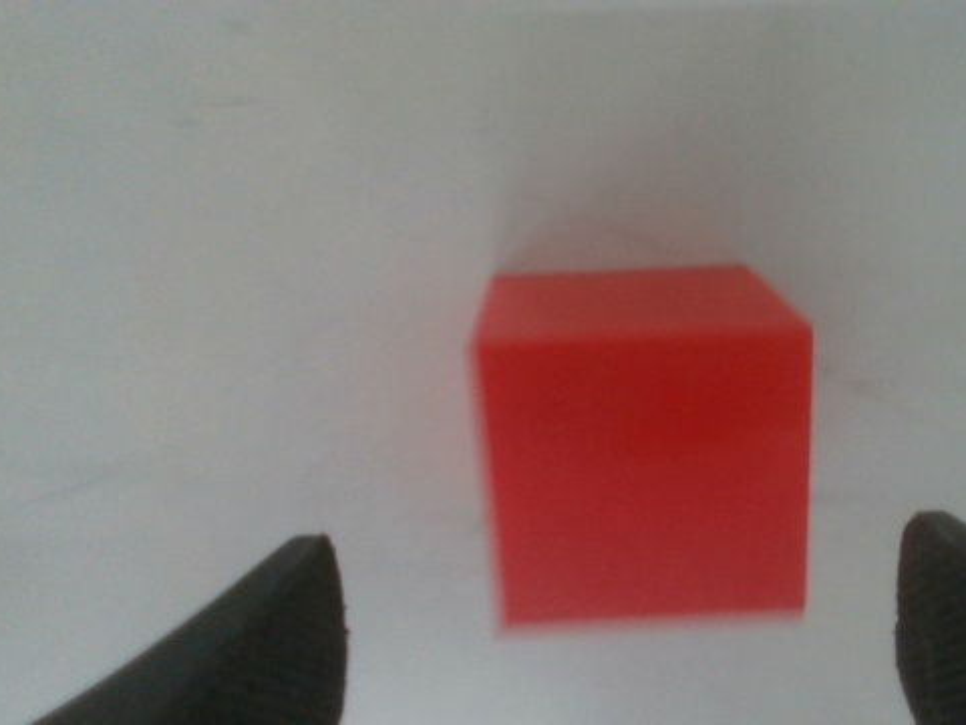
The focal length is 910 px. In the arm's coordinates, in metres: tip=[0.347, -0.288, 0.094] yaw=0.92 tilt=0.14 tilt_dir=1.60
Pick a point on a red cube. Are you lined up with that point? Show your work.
Red cube: at (645, 365)
Where the gripper would land: (613, 529)
Gap right in the image ≈ 0.006 m
Gap up in the image ≈ 0.026 m
Image right, in the arm's axes = (cos(yaw), sin(yaw)) = (cos(0.92), sin(0.92)) = (0.606, 0.796)
Image up, in the arm's axes = (-sin(yaw), cos(yaw)) = (-0.796, 0.606)
Move = gap right · image right + gap up · image up = 0.006 · (0.606, 0.796) + 0.026 · (-0.796, 0.606) = (-0.017, 0.021) m
Goal = tip + move = (0.347, -0.288) + (-0.017, 0.021) = (0.330, -0.267) m
Length of the move = √((-0.017)² + 0.021²) = 0.027 m
Lined up (within 0.02 m)? 0.027 ≥ 0.02, so no
